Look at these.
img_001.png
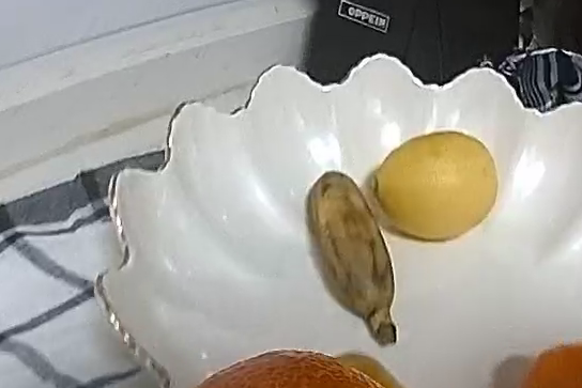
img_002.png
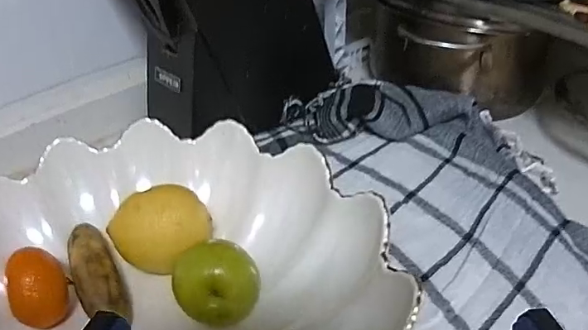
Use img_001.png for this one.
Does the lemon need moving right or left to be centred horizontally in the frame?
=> Left
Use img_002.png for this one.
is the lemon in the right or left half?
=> Left
